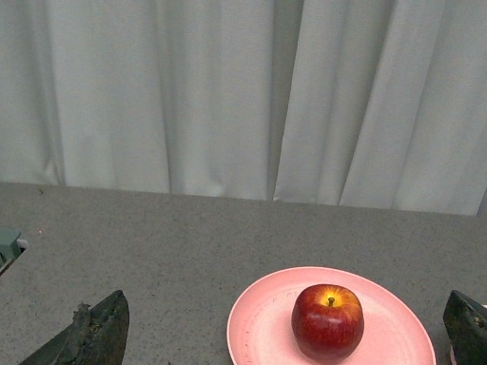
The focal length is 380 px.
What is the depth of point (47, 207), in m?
0.68
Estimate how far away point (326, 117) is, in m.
0.64
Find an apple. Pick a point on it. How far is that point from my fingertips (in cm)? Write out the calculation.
Where the fingertips would meet: pixel (286, 302), depth ≈ 10.2 cm
Apple: pixel (327, 320), depth ≈ 38.2 cm
Forward = object depth − fingertip depth = 38.2 − 10.2 = 28.0 cm
Right of the fingertips ≈ 7.0 cm
Down from the fingertips ≈ 6.9 cm
Distance = √(forward² + right² + down²) = √(28.0² + 7.0² + 6.9²) = 29.7 cm
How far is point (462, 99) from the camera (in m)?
0.61
